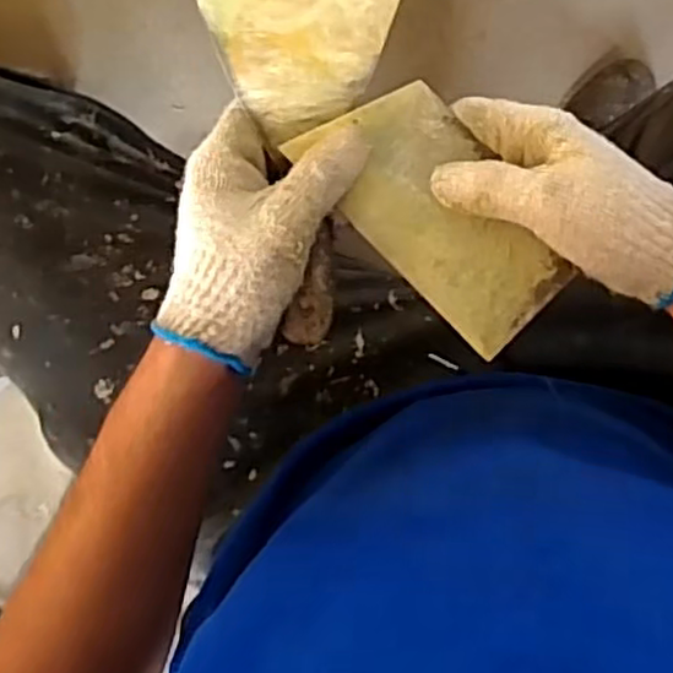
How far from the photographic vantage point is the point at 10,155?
0.478 metres

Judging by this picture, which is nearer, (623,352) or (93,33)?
(623,352)

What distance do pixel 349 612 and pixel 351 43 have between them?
246mm

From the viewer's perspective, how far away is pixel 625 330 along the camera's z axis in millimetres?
480

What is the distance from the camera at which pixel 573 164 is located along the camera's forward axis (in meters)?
0.355

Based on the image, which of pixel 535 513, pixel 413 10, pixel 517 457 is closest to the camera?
pixel 535 513

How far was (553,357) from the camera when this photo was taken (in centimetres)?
49.1

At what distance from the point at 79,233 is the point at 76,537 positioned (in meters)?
0.169

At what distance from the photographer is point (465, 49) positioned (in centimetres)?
84.6

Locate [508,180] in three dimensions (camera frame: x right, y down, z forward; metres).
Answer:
(0.078, -0.071, 0.364)

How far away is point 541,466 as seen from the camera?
1.320 ft

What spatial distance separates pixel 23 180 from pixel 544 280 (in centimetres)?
29.7

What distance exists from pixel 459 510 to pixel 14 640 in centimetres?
21.2

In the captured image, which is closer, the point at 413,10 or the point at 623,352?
the point at 623,352

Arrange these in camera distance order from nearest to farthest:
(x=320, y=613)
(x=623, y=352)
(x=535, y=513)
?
1. (x=320, y=613)
2. (x=535, y=513)
3. (x=623, y=352)

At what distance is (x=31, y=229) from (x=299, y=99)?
0.606 ft

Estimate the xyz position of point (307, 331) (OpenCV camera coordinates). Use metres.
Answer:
(-0.014, -0.004, 0.432)

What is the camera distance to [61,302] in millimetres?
488

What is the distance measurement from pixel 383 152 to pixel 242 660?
0.723ft

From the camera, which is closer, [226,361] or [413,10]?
[226,361]

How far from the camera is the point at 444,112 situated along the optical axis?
1.279 feet

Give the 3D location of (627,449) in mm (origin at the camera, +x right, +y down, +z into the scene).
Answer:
(146, 55, 413)

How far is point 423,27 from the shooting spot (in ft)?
2.804
